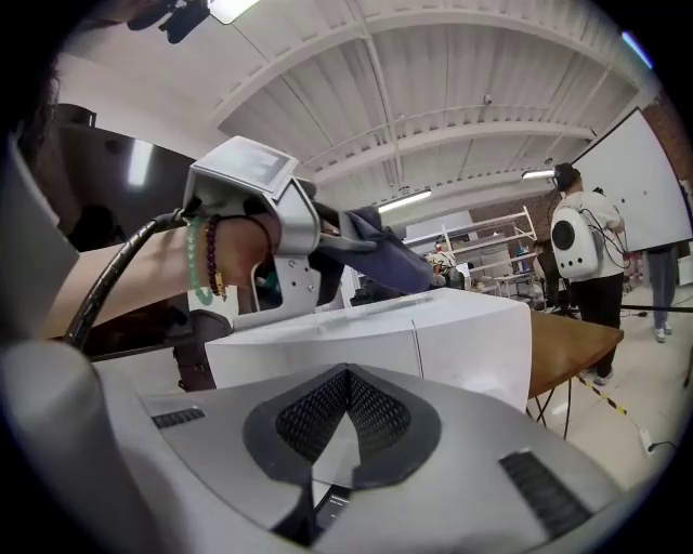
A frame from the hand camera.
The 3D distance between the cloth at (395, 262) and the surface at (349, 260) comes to 6.2 centimeters.
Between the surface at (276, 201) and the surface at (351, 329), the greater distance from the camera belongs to the surface at (351, 329).
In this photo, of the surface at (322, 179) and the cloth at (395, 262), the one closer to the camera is the cloth at (395, 262).
